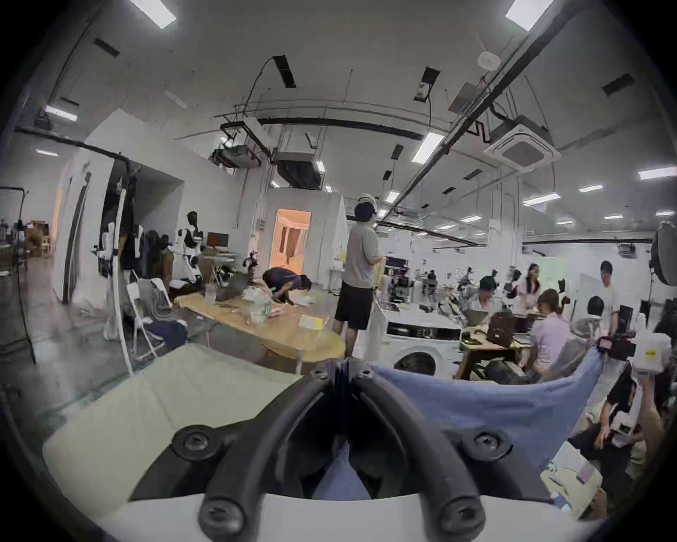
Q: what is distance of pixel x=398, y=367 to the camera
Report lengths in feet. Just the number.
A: 4.2
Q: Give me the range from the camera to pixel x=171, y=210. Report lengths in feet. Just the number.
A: 11.0
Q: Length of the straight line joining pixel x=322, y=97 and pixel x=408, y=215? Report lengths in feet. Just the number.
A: 19.2
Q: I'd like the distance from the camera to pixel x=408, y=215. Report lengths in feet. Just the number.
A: 26.7
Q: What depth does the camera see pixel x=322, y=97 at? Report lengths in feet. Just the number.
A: 12.7
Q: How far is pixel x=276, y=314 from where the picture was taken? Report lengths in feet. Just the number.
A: 4.2
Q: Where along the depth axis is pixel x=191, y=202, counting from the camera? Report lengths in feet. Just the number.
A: 12.1
